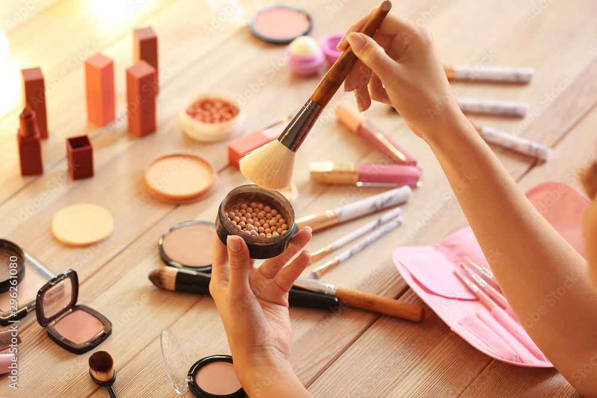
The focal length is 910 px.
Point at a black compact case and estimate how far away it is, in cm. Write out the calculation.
Location: (64, 308)
Opposite edges: (46, 283), (93, 347)
Apparent size = √((93 - 46)² + (347 - 283)²) = 79 px
Physical size ≈ 6.6 cm
Depth = focal length × physical size / apparent size = 910 × 6.6 / 79 = 76.0 cm
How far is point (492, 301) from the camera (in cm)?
80.0
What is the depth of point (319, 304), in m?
0.796
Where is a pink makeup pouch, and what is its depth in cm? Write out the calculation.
Location: (464, 301)
Opposite edges: (443, 319), (579, 192)
Apparent size = √((579 - 443)² + (319 - 192)²) = 186 px
Physical size ≈ 16.8 cm
Depth = focal length × physical size / apparent size = 910 × 16.8 / 186 = 82.2 cm
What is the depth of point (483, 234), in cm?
72.4
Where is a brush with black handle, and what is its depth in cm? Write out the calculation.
Location: (202, 287)
Opposite edges: (148, 276), (338, 303)
Apparent size = √((338 - 148)² + (303 - 276)²) = 192 px
Physical size ≈ 16.8 cm
Depth = focal length × physical size / apparent size = 910 × 16.8 / 192 = 79.6 cm
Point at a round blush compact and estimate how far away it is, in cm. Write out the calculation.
Location: (257, 220)
Opposite edges: (220, 203), (291, 236)
Apparent size = √((291 - 220)² + (236 - 203)²) = 78 px
Physical size ≈ 6.3 cm
Depth = focal length × physical size / apparent size = 910 × 6.3 / 78 = 73.5 cm
